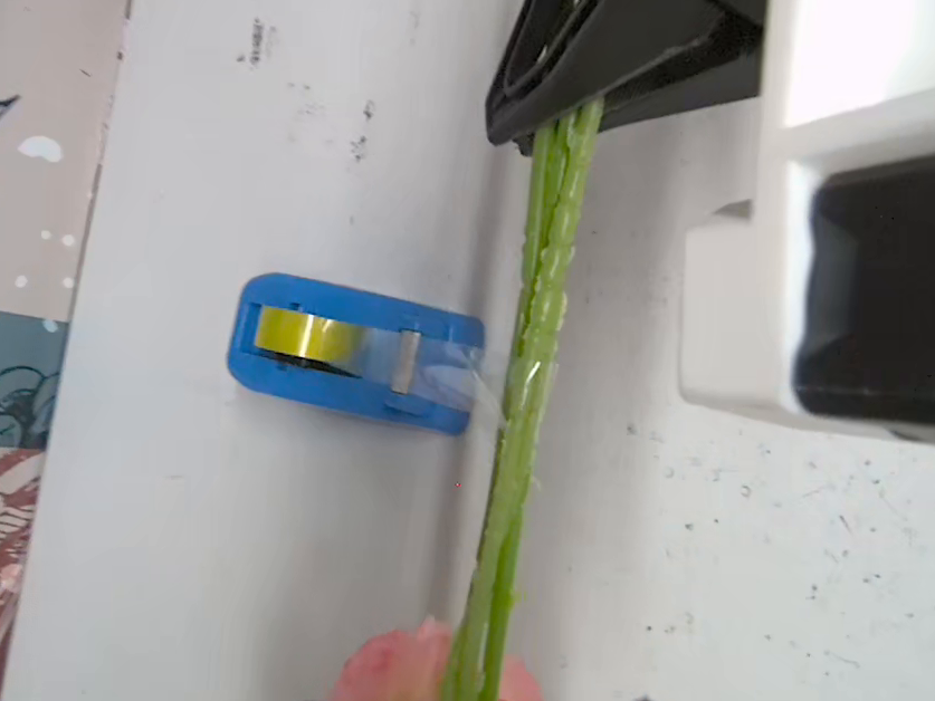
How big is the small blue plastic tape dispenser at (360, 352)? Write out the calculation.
Physical size ~ 12.2 cm
Opposite edges: (233, 324), (476, 379)
Size in pixels = sqrt((476 - 233)**2 + (379 - 324)**2) = 249 px
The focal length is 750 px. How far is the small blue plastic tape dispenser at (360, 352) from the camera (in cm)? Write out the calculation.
Depth = focal length * physical size / size in pixels = 750 * 12.2 / 249 = 36.7 cm
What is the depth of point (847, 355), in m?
0.091
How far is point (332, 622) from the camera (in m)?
0.366
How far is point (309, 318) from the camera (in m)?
0.335
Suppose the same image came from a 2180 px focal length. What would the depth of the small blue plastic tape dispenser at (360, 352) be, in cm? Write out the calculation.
Depth = focal length * physical size / size in pixels = 2180 * 12.2 / 249 = 106.8 cm
